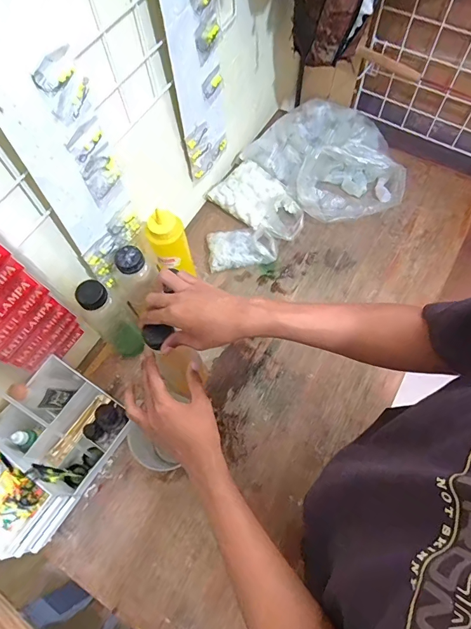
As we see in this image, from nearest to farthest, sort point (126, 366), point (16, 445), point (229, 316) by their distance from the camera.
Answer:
point (229, 316)
point (16, 445)
point (126, 366)

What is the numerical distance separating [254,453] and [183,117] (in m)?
0.537

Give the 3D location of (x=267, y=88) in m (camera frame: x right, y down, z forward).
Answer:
(0.070, -0.493, 0.842)

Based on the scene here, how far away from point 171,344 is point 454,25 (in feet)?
2.392

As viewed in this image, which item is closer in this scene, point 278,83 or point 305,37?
point 305,37

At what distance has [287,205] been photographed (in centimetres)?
79.0

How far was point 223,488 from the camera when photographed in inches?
16.49

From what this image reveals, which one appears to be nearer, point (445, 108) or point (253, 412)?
point (253, 412)

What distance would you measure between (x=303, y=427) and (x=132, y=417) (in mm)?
285

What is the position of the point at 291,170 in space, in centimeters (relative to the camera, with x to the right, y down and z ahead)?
(11.5, -29.9, 80.1)

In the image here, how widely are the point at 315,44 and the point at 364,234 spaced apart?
348 millimetres

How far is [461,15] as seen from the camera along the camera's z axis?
64.9 centimetres

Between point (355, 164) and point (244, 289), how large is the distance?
0.349 meters

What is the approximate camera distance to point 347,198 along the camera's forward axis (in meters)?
0.773

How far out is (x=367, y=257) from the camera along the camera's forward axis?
2.440 ft

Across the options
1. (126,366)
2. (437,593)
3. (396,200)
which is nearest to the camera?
(437,593)

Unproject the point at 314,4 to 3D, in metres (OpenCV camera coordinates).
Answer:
(0.128, -0.503, 0.625)

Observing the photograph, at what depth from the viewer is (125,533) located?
56.7cm

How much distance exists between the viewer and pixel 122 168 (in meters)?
1.025

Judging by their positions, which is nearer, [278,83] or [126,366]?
[126,366]

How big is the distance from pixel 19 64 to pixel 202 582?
64.4 centimetres

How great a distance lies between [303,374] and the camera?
0.663 meters

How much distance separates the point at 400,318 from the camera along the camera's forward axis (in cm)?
41.2
